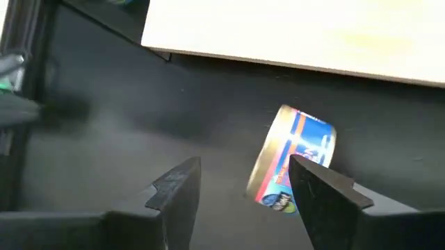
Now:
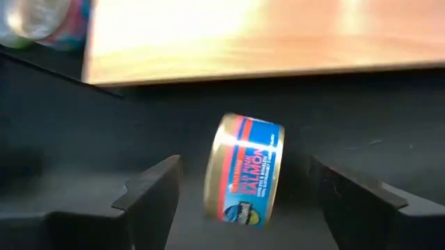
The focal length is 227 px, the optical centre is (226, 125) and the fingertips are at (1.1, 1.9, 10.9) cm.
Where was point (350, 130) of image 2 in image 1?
[398, 142]
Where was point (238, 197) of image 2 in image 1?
[281, 188]
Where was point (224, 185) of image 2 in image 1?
[270, 174]
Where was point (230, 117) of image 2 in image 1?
[285, 110]
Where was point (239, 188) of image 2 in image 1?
[283, 180]
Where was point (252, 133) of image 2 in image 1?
[304, 130]
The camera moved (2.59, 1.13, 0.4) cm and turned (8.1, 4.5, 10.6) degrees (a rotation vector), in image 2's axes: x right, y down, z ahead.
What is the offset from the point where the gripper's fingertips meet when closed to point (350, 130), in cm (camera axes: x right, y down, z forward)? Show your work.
In image 1: (398, 142)
Lens distortion: small
Corrected for the turn = (398, 142) rotated by (-8.1, -4.5, -10.6) degrees = (376, 144)
Shift in x = 376 − 350 = 26 px
Pixels from centre = 376 − 226 = 150 px
Depth = (focal length × move right − pixels from centre × move ahead) / shift = (227 × 2.59 − 150 × 0.4) / 26 = (587.93 − 60) / 26 = 527.93 / 26 = 20.3 cm
Right of the camera = (x − centre x) × depth / focal length = (350 − 226) × 20.3 / 227 = 11.1 cm
Down from the camera = (y − centre y) × depth / focal length = (130 − 125) × 20.3 / 227 = 0.4 cm
From the fingertips = (right, down, depth) − fingertips = (11.1, 0.4, 20.3) − (1.1, 1.9, 10.9) = (10.0, -1.5, 9.4) cm
Is that point where the fingertips would close? no
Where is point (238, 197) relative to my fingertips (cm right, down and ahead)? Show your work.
In image 1: (281, 188)
Lens distortion: small
Corrected for the turn = (281, 188) rotated by (-8.1, -4.5, -10.6) degrees = (279, 212)
Shift in x = 279 − 238 = 41 px
Pixels from centre = 279 − 226 = 53 px
Depth = (focal length × move right − pixels from centre × move ahead) / shift = (227 × 2.59 − 53 × 0.4) / 41 = (587.93 − 21.2) / 41 = 566.73 / 41 = 13.8 cm
Right of the camera = (x − centre x) × depth / focal length = (238 − 226) × 13.8 / 227 = 0.7 cm
Down from the camera = (y − centre y) × depth / focal length = (197 − 125) × 13.8 / 227 = 4.4 cm
From the fingertips = (right, down, depth) − fingertips = (0.7, 4.4, 13.8) − (1.1, 1.9, 10.9) = (-0.4, 2.5, 2.9) cm
Is that point where the fingertips would close? no
